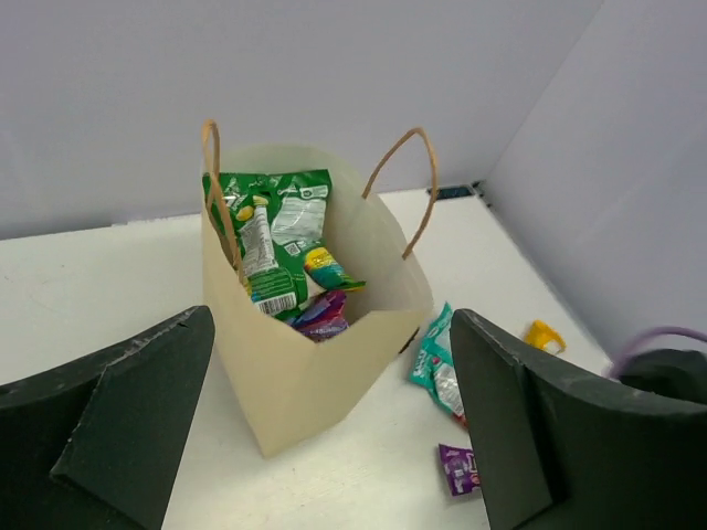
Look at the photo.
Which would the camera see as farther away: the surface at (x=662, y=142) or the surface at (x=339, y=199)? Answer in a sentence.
Checking the surface at (x=662, y=142) against the surface at (x=339, y=199), the farther from the camera turns out to be the surface at (x=662, y=142).
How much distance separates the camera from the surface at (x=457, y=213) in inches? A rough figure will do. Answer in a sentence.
The surface at (x=457, y=213) appears at a camera distance of 33 in.
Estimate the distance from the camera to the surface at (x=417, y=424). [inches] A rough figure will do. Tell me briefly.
The surface at (x=417, y=424) sits 22 in from the camera.
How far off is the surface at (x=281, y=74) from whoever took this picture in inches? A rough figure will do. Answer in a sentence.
The photo places the surface at (x=281, y=74) at a depth of 22 in.
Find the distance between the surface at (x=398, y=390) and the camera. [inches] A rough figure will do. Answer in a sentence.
The photo places the surface at (x=398, y=390) at a depth of 23 in.
